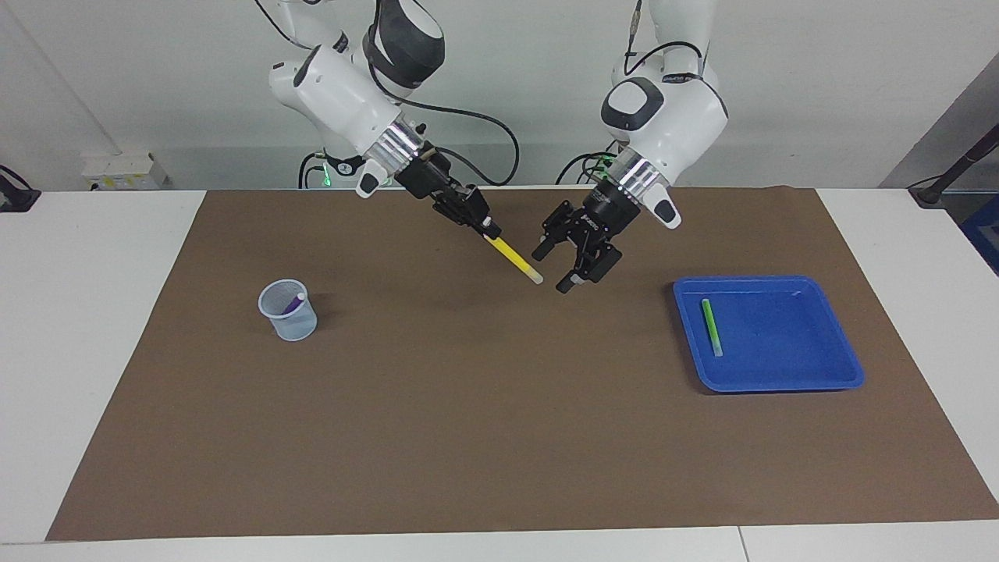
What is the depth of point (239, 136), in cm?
183.3
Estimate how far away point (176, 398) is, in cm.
90.1
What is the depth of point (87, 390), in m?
0.904
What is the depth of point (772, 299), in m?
1.055
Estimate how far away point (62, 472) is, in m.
0.823
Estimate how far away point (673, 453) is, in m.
0.861
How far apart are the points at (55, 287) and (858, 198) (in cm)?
192.9
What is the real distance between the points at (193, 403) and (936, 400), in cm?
143.0
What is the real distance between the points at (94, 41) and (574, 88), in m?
1.557
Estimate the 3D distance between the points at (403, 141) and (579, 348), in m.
0.548
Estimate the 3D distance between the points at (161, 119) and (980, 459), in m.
2.462
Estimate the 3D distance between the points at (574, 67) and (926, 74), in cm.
130.5
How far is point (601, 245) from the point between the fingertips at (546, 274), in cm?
9.8
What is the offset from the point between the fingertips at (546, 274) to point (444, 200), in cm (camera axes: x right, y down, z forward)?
-15.6, -10.8, -4.4
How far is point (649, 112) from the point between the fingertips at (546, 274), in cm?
27.5
